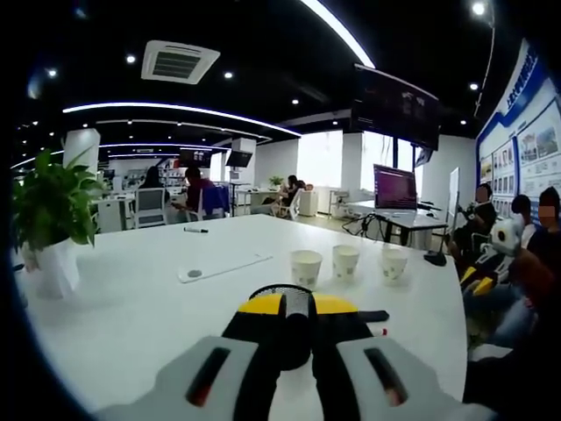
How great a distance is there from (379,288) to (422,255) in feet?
1.131

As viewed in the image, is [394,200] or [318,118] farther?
[318,118]

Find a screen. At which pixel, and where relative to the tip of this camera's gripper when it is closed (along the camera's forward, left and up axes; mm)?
[394,187], offset (743, -538, 187)

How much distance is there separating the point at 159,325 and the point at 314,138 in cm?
584.8

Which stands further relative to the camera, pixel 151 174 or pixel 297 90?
pixel 297 90

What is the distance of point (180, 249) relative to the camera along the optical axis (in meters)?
0.550

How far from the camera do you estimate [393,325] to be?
0.259 metres

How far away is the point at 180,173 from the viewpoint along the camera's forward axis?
5.006 m

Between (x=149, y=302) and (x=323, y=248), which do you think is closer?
(x=149, y=302)

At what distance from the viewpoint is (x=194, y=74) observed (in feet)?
5.768

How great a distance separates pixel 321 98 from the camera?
3.565m

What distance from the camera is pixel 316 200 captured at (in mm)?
4769

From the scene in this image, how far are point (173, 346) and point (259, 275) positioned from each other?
28.9cm

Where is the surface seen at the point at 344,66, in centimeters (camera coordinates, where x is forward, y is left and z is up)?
(216.0, -81.6, 231.7)

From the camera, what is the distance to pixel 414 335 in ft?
0.721

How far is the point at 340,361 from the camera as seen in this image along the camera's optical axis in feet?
0.150

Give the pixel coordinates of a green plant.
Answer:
(53,197)

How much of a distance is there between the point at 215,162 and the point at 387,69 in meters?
5.659

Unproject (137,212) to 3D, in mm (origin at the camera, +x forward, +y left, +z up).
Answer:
(1780, 2037, 5)
